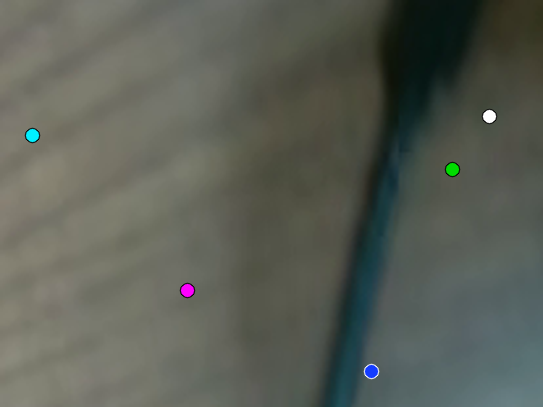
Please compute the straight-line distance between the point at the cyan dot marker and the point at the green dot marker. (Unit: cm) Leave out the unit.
6.7
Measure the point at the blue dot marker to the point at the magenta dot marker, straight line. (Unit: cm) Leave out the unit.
3.3
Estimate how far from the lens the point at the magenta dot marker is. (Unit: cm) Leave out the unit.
14.4
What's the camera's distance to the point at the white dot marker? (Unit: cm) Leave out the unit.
12.1
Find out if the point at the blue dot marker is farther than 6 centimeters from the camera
yes
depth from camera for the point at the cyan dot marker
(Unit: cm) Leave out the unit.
14.4
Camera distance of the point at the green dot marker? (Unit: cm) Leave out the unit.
12.5
